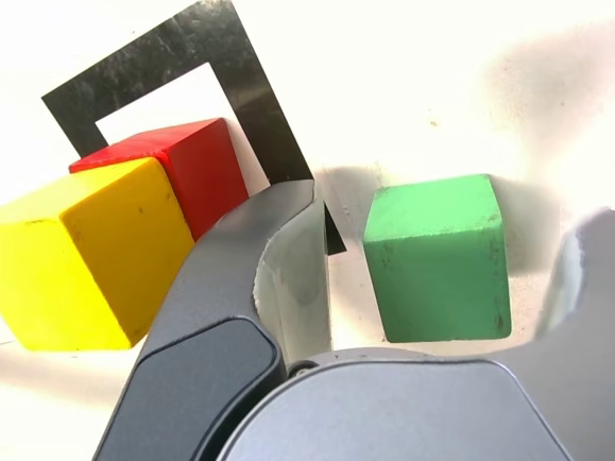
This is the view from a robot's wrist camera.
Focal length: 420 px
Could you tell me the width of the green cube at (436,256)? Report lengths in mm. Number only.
38
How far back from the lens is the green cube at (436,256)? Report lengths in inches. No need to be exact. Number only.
5
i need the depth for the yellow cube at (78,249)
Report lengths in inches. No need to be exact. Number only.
4
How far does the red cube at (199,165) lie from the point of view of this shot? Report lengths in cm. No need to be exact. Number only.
14
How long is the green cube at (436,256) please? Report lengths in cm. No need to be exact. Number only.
6
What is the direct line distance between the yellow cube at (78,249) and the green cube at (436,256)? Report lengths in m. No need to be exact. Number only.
0.09
